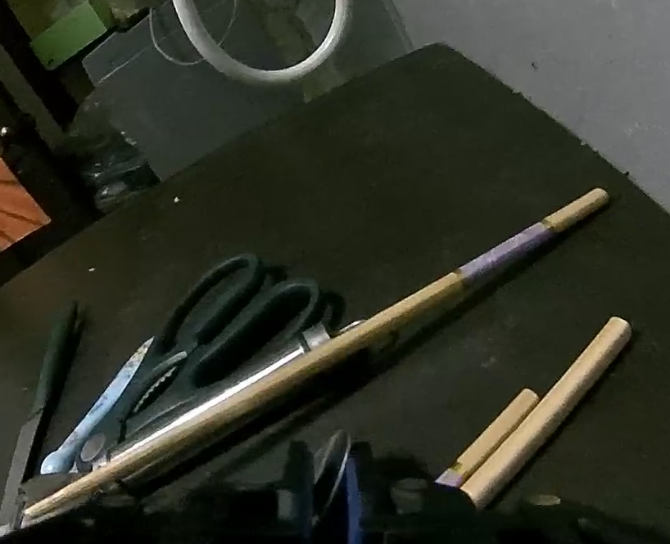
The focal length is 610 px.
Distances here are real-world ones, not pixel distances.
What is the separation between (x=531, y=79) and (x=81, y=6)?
1805mm

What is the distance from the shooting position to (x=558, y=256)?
0.209m

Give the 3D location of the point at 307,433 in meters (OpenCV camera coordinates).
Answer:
(-0.009, 0.054, 0.199)

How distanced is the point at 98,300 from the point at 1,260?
1.607 metres

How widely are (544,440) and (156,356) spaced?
0.178m

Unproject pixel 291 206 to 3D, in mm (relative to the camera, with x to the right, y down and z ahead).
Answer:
(-25, -38, 351)

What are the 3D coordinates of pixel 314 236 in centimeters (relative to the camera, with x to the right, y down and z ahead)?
(-1.1, -1.8, 30.8)

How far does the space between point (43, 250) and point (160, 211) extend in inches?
55.55

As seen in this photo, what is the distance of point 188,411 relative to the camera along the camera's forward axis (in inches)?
8.23

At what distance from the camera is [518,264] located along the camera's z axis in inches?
8.46

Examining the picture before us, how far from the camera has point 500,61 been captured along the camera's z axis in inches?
13.71

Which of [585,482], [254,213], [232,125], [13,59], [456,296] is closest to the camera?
[585,482]

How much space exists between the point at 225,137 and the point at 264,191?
0.755 meters

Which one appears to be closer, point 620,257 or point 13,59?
point 620,257

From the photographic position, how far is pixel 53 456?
9.60 inches

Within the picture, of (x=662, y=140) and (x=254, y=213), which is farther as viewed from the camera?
(x=254, y=213)

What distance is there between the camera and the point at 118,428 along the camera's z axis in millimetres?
234

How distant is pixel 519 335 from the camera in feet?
0.619

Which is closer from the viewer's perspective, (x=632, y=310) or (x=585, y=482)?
(x=585, y=482)

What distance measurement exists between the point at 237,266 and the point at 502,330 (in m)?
0.142

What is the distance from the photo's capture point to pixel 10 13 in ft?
5.476

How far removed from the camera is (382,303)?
23.7 cm

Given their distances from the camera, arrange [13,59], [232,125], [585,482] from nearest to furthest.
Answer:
[585,482] → [232,125] → [13,59]
